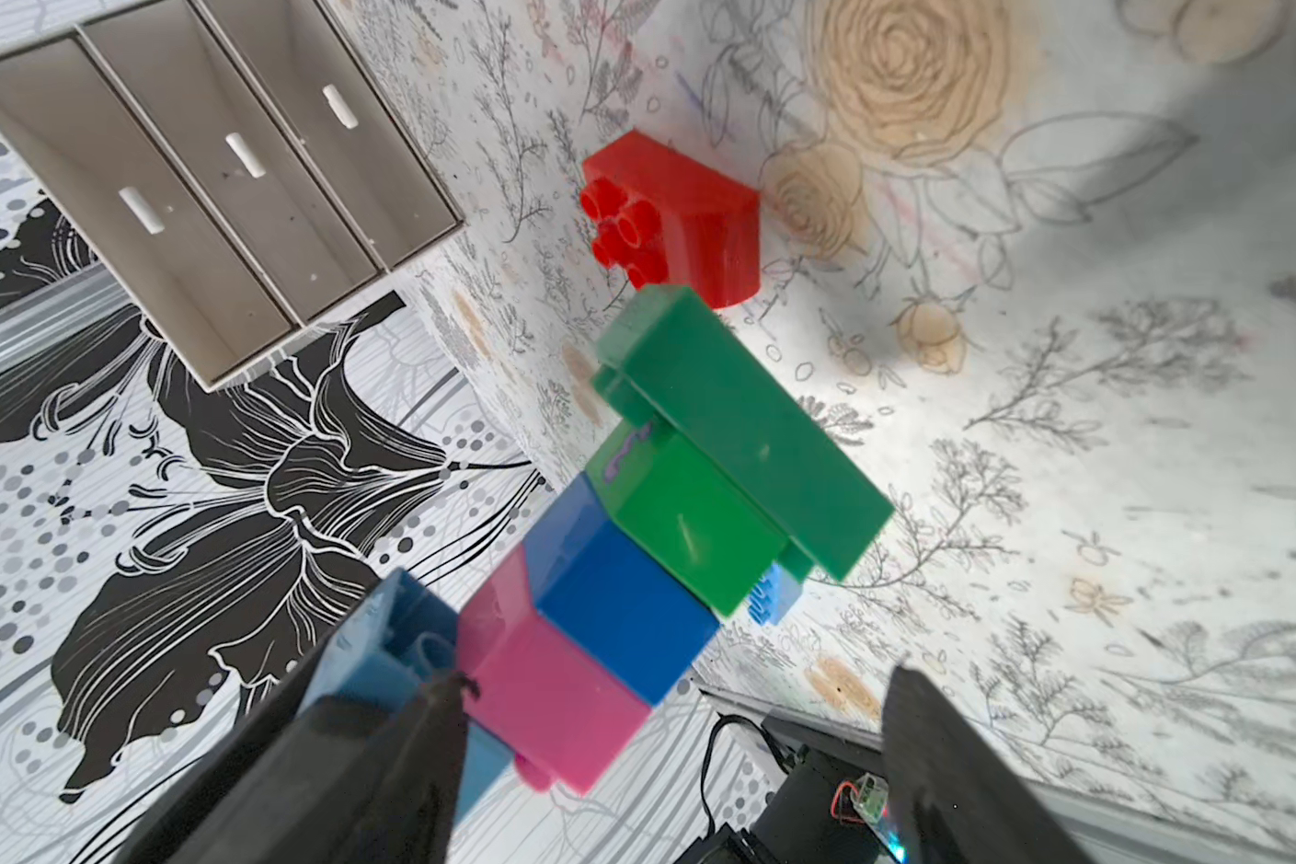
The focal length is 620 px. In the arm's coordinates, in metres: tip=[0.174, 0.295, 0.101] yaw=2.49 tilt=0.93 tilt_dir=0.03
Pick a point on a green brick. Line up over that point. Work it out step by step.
Green brick: pixel (667, 495)
Spot straight below the gripper: (986, 355)
Gap right in the image ≈ -0.024 m
Gap up in the image ≈ -0.001 m
Image right, in the arm's axes = (cos(yaw), sin(yaw)) = (cos(2.49), sin(2.49)) = (-0.795, 0.606)
Image up, in the arm's axes = (-sin(yaw), cos(yaw)) = (-0.606, -0.795)
Move = gap right * image right + gap up * image up = -0.024 * (-0.795, 0.606) + (-0.001) * (-0.606, -0.795) = (0.020, -0.014) m
Goal = tip + move = (0.174, 0.295) + (0.020, -0.014) = (0.194, 0.281) m
Distance to move = sqrt(0.020^2 + (-0.014)^2) = 0.024 m
Lined up before the move (within 0.02 m)? 0.024 >= 0.02, so no
